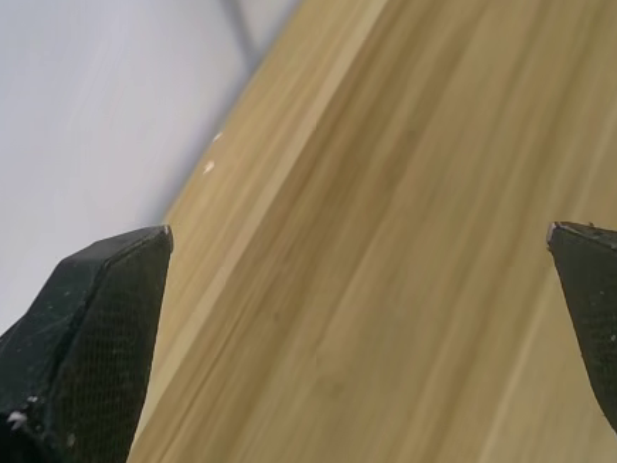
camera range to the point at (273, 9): 327 mm.
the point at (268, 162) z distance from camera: 296 mm.
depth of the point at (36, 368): 62 mm.
